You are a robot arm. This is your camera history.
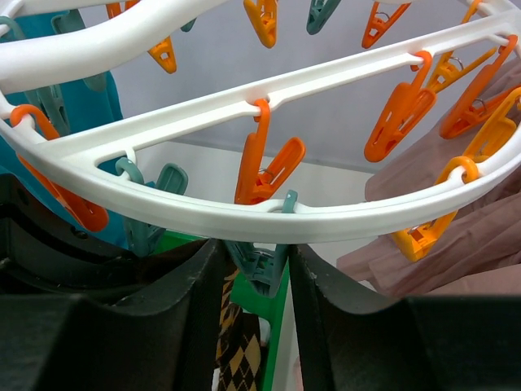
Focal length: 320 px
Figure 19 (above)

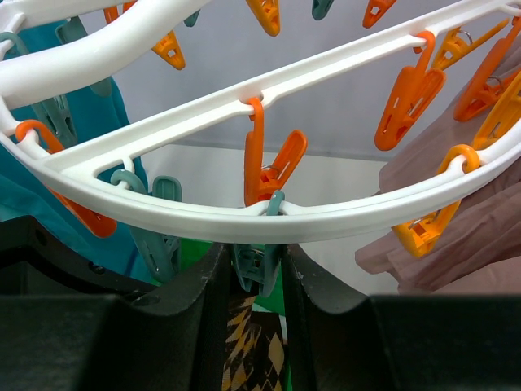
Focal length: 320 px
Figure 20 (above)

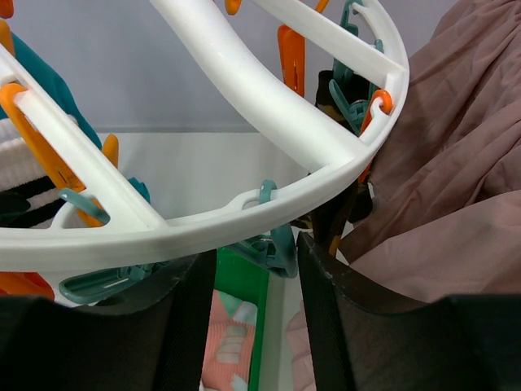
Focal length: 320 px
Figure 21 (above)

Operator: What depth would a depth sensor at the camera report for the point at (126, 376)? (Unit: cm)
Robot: 5.6 cm.
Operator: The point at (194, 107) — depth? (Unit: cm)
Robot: 74.4 cm.
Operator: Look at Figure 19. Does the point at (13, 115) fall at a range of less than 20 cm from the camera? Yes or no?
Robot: Yes.
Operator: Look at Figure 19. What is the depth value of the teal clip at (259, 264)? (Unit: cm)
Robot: 14.1 cm.
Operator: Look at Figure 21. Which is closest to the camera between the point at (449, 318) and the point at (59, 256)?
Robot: The point at (449, 318).
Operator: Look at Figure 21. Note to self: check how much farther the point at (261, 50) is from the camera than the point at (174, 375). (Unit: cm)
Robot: 53.4 cm.
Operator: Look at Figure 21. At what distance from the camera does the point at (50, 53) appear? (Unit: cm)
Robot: 66.0 cm.
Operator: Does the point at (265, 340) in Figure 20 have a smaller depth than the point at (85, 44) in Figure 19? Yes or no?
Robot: No.
